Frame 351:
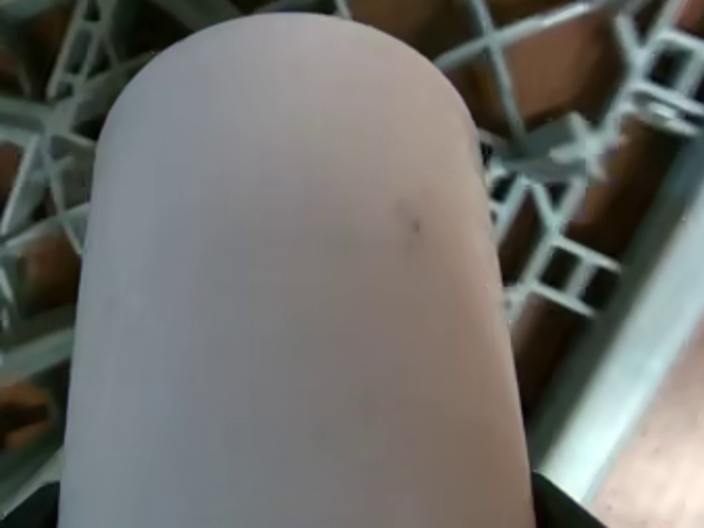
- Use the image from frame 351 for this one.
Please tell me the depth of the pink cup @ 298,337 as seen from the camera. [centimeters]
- 7.5 cm
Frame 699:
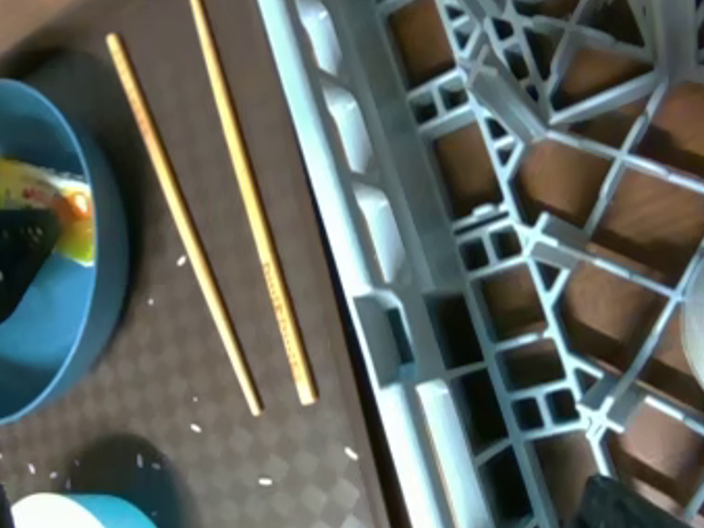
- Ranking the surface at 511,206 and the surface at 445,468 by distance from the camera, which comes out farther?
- The surface at 511,206
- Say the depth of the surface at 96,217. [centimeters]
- 34.7 cm
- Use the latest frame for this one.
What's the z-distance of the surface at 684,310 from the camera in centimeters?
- 22.3 cm
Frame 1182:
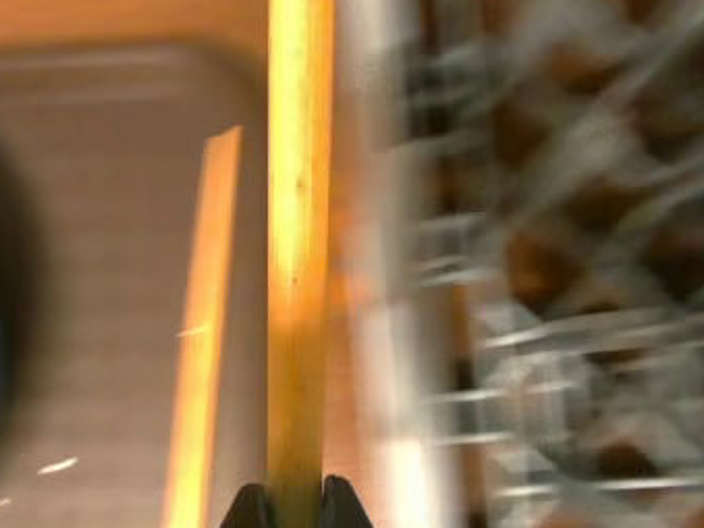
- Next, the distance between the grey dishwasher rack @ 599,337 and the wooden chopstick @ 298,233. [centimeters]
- 21.4 cm
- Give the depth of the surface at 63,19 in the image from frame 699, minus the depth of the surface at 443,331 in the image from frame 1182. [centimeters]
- 14.6 cm
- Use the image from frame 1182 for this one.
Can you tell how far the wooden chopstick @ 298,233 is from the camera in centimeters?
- 7.9 cm
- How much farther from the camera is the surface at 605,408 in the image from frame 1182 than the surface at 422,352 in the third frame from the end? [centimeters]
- 18.1 cm
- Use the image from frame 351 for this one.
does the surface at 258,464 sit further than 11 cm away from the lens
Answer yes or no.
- No
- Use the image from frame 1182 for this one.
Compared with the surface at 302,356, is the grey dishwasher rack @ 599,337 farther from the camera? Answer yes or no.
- Yes
